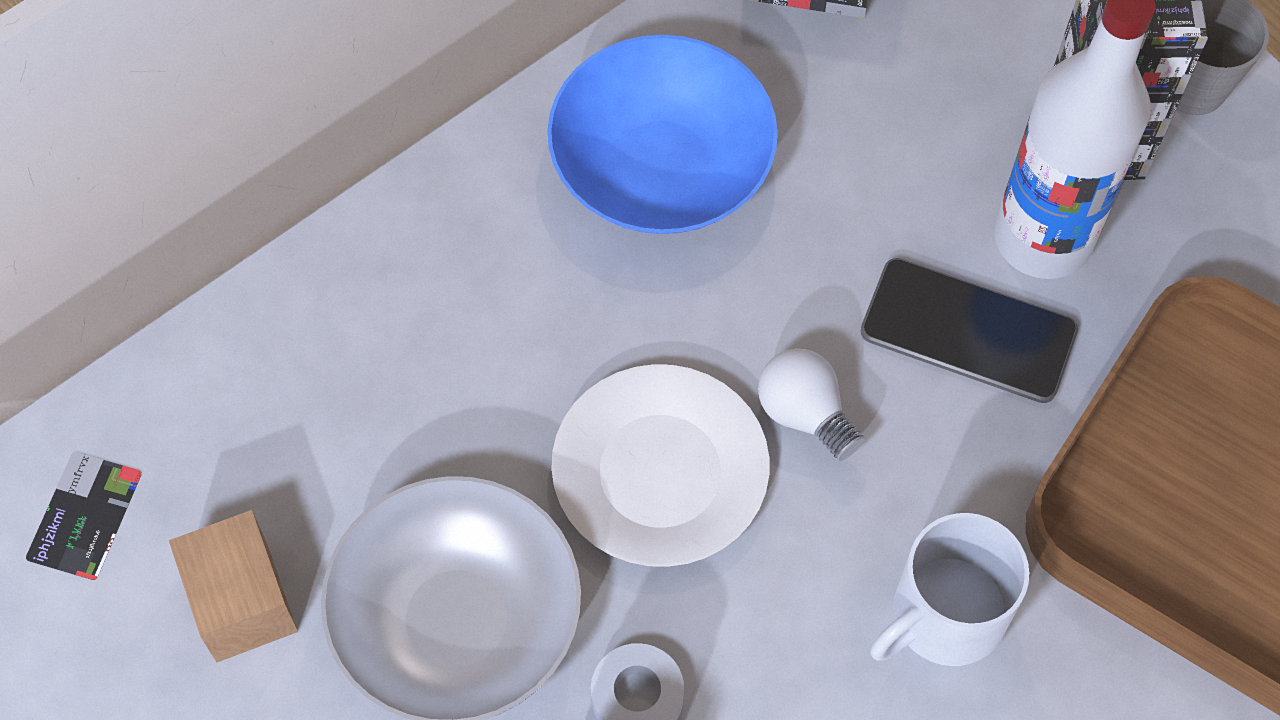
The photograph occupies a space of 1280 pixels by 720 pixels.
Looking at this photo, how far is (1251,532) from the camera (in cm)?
147.1

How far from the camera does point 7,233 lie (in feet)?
5.110

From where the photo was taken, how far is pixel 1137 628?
56.81 inches

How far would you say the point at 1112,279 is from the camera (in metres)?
1.559

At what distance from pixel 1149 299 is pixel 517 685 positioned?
552 millimetres

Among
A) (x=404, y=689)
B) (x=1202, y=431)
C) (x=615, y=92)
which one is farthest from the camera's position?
(x=615, y=92)

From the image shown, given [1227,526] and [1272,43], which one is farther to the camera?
[1272,43]

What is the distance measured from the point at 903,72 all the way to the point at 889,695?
0.502m

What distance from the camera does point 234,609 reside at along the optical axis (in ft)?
4.540

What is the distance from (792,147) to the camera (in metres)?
1.606

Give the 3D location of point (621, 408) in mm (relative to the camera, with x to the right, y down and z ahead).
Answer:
(-13, 35, 1503)

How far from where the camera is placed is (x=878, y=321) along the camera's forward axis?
1.534m

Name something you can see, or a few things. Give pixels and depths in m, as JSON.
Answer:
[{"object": "cup", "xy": [1227, 50], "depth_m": 1.611}, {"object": "bottle", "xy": [1077, 148], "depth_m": 1.392}]

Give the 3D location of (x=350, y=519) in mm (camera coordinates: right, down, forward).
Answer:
(-205, 113, 1476)

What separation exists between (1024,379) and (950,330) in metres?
0.065

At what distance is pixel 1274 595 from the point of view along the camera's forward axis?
1.452 meters

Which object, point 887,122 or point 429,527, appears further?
point 887,122

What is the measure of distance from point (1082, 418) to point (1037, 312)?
103mm
